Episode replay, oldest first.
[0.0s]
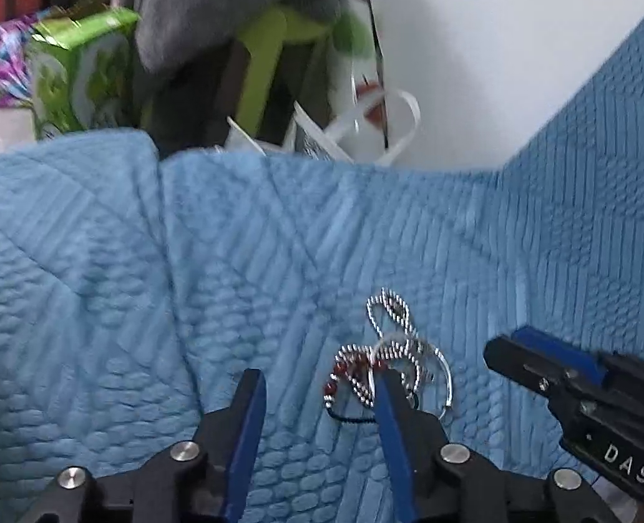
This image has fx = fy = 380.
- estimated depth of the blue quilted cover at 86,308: 7.0 in
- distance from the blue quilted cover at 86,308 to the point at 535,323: 14.0 in
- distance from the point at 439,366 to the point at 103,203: 9.6 in
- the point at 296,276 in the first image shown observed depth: 9.4 in
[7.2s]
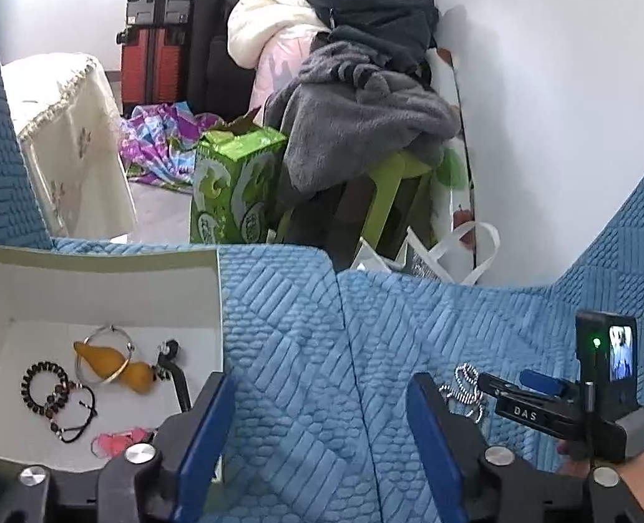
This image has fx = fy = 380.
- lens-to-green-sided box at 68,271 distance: 10.4 in
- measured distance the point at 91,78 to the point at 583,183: 35.3 in
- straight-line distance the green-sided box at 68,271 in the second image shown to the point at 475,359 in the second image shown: 16.7 in
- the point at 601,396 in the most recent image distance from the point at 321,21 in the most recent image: 38.2 in
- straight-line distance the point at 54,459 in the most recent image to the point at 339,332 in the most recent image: 11.7 in
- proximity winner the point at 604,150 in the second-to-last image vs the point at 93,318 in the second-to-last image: the point at 93,318 in the second-to-last image
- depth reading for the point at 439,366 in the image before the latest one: 9.6 in
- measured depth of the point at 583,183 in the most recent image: 22.1 in
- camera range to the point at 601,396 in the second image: 8.4 in
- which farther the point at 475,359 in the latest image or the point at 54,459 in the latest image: the point at 475,359 in the latest image
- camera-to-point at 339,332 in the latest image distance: 15.2 in
